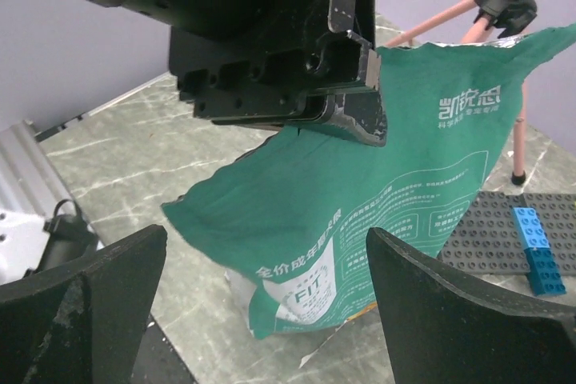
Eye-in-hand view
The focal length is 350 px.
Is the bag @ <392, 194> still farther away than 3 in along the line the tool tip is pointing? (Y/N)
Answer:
N
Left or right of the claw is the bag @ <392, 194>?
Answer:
Right
